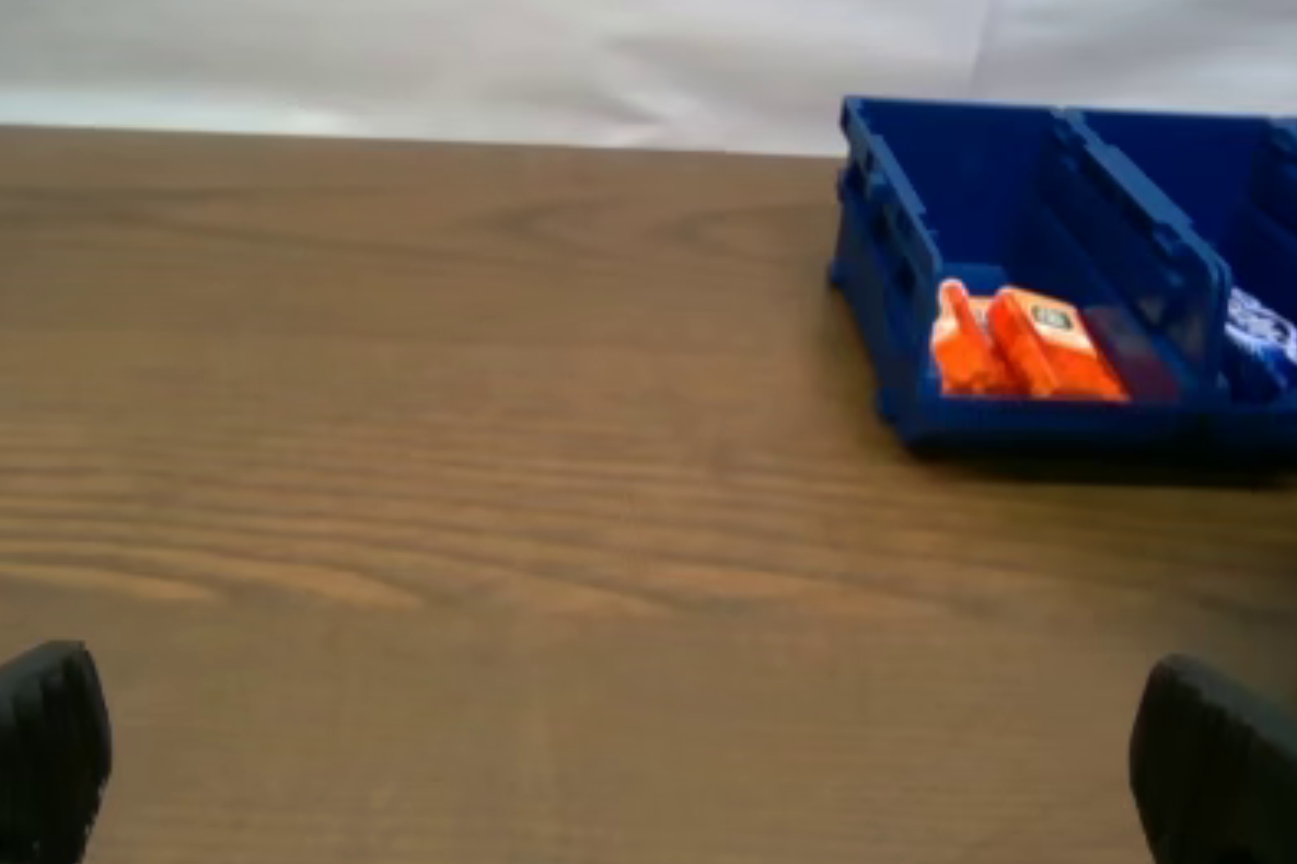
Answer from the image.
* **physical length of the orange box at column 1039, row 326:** 0.048 m
